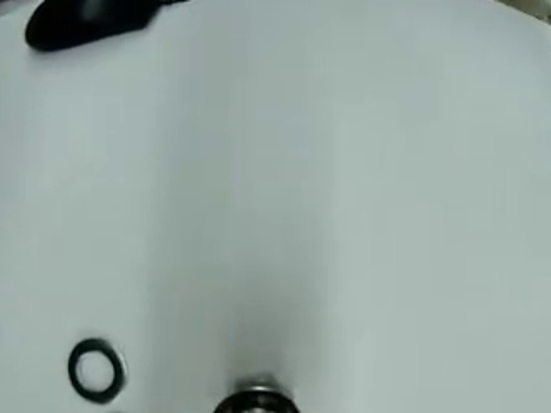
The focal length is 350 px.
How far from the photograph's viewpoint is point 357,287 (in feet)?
0.563

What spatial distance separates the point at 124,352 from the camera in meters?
0.154

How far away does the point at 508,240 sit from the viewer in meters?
0.186

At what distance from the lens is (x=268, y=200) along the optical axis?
0.599 feet

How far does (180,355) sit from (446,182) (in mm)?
177

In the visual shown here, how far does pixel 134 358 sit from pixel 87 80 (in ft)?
0.590

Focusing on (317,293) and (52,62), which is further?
(52,62)

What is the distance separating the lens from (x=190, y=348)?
0.516 feet

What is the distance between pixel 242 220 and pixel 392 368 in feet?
0.355

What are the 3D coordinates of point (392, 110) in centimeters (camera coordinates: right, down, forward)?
(7.2, -6.1, 20.6)

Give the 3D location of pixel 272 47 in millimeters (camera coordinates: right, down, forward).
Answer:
(0, -105, 215)

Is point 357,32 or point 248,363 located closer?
point 248,363

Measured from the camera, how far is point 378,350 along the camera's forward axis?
162 millimetres

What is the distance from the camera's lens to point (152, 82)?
0.204 m

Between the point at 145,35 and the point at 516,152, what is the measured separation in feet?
0.878

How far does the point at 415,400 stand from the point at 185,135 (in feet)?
0.625

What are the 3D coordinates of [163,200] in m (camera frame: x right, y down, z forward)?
(-0.058, -0.004, 0.180)

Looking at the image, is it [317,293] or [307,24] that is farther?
[307,24]

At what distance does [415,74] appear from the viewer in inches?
8.55

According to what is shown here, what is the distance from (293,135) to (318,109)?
0.024 m

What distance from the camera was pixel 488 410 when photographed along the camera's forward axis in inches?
6.04
